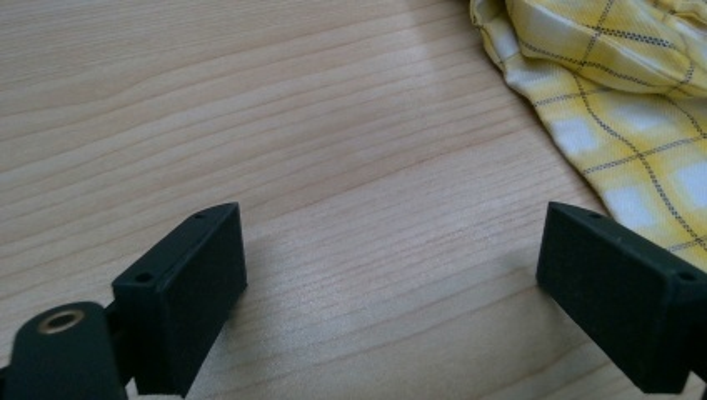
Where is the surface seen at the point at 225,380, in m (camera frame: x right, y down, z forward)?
(-0.032, 0.045, 0.089)

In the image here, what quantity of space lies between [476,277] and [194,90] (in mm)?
118

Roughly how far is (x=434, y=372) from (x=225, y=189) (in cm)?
8.1

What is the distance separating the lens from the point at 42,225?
10.9 cm

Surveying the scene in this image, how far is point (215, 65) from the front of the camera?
14.1 cm

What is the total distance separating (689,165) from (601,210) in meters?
0.037

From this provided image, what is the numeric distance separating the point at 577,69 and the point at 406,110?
62mm

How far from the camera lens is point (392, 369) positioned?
3.58 inches

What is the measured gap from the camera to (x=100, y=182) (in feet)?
0.381

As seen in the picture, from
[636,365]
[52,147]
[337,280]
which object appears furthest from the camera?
[52,147]

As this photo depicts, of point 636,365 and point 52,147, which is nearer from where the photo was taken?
point 636,365

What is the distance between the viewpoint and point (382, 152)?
0.400 ft

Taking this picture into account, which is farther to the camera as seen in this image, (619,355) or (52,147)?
(52,147)

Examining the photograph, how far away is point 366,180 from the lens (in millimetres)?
117

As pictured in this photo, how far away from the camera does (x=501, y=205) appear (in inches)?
4.44

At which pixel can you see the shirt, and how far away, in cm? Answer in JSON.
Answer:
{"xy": [619, 109], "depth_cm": 12.7}

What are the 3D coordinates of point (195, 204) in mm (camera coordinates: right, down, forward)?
(-49, 1, 112)

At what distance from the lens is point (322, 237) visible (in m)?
0.108
